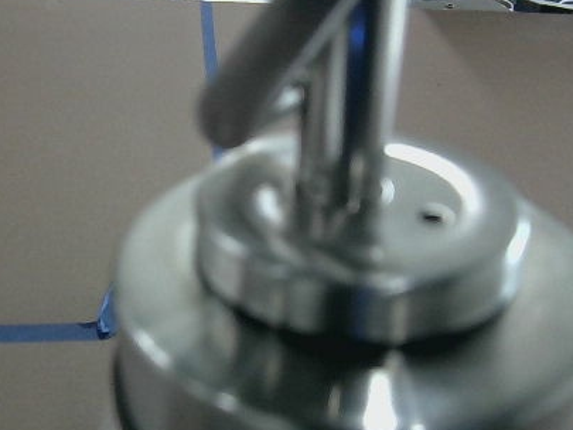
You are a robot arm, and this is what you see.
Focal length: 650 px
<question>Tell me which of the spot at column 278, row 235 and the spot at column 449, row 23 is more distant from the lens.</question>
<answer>spot at column 449, row 23</answer>
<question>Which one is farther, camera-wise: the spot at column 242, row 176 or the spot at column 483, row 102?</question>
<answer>spot at column 483, row 102</answer>
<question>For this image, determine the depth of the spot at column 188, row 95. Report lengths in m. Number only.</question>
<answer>0.460</answer>
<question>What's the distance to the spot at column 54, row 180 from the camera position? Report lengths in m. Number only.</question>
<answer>0.365</answer>
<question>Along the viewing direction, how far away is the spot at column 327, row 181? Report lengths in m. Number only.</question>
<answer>0.142</answer>
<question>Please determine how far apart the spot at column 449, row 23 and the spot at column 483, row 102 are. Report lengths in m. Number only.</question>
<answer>0.155</answer>
